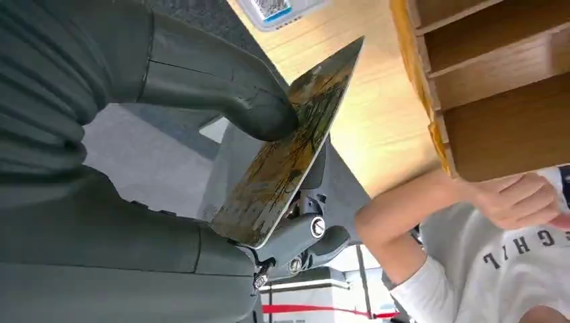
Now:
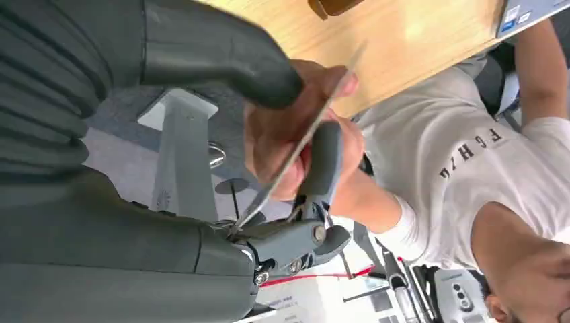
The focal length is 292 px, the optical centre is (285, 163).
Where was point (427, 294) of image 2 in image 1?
out of view
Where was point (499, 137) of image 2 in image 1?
[563, 237]
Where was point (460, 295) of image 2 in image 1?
out of view
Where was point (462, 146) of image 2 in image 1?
[519, 238]
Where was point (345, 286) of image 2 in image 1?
out of view
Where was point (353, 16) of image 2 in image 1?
hidden
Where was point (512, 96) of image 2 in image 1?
out of view
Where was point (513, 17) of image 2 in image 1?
out of view
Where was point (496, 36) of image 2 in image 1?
out of view
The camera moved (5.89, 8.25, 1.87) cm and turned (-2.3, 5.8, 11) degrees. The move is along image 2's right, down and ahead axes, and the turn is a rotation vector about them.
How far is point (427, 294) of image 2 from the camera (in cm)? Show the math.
In image 1: out of view, so can't triangulate
Depth ≈ 148.8 cm
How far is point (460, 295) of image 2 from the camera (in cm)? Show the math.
In image 1: out of view, so can't triangulate
Depth ≈ 139.4 cm
